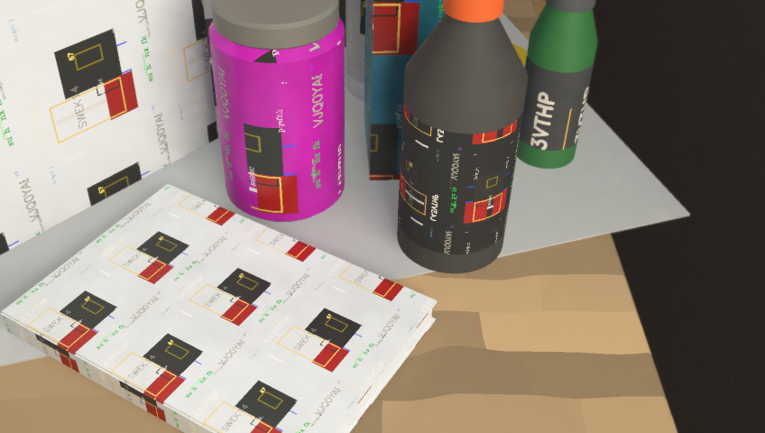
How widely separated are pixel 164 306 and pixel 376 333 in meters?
0.113

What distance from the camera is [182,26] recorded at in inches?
21.28

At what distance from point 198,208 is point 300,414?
0.166 m

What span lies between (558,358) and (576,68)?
0.185 m

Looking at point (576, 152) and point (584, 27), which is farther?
point (576, 152)

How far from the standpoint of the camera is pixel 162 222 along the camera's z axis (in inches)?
20.40

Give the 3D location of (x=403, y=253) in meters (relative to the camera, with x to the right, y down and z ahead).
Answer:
(0.013, 0.022, 0.525)

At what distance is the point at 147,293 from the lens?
47.3 cm

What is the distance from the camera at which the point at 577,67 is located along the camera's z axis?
1.786 feet

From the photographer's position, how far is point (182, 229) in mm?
514

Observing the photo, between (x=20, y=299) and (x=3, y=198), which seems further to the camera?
(x=3, y=198)

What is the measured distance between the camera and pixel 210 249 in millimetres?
501

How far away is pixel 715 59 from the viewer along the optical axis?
952mm

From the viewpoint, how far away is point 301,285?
18.94 inches

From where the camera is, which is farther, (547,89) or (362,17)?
(362,17)

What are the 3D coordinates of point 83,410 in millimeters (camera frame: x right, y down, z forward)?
(-147, 95, 434)

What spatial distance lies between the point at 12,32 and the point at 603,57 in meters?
1.075
